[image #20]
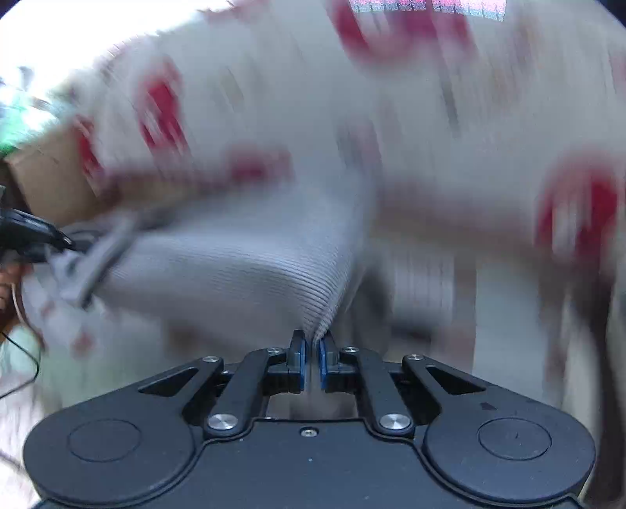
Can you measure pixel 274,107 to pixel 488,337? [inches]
22.0
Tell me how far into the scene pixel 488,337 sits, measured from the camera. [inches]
14.9
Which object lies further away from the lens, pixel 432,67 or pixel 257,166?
pixel 257,166
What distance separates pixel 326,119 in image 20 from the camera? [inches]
19.2
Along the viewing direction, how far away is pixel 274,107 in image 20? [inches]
20.0
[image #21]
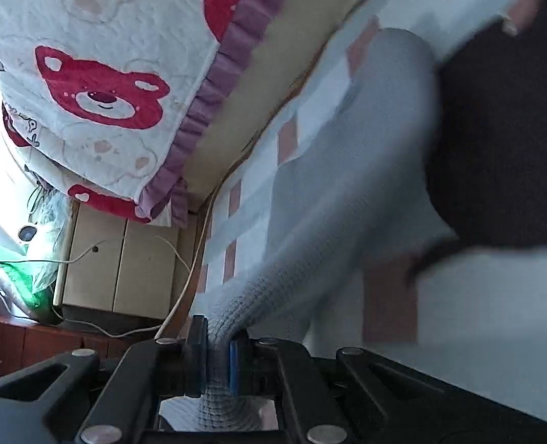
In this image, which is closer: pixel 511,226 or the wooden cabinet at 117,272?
pixel 511,226
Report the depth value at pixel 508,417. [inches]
2.3
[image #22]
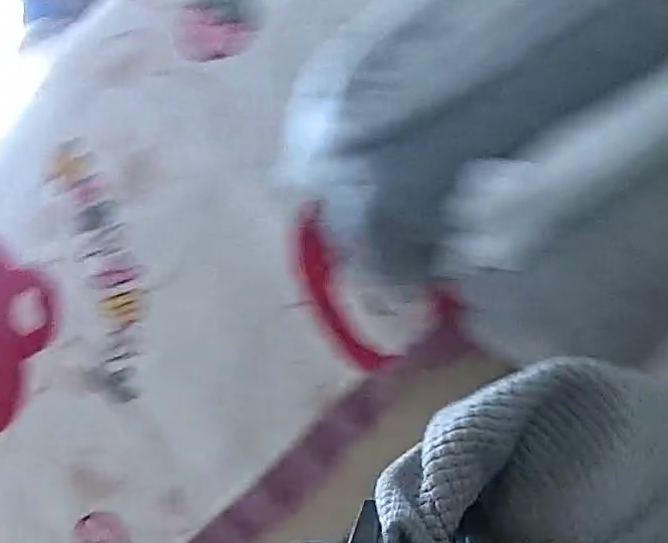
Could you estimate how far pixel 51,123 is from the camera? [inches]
28.1
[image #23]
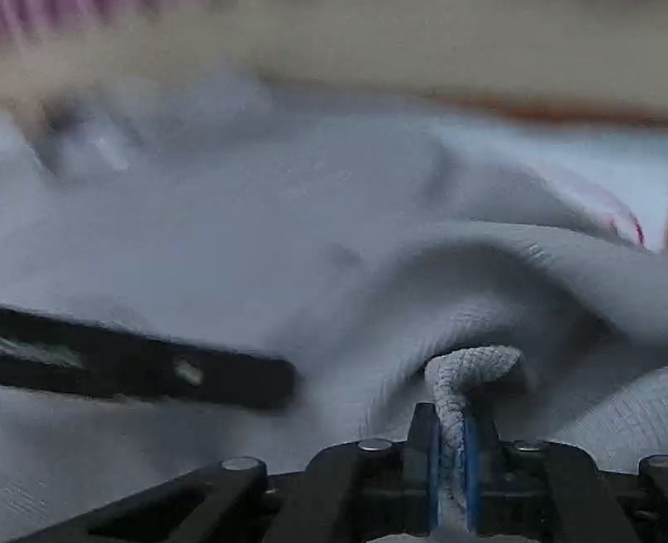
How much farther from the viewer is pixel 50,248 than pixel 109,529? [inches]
10.7
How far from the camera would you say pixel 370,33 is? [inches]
13.3
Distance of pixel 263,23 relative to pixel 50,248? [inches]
7.5
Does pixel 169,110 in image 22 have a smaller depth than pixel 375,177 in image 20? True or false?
false
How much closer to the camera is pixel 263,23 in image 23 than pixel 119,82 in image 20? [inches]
9.3
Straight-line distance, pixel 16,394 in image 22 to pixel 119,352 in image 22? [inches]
5.2
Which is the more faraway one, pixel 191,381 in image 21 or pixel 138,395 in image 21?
pixel 191,381 in image 21
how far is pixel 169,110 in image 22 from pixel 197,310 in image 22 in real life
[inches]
7.7
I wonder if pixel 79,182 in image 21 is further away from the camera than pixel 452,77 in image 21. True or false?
true
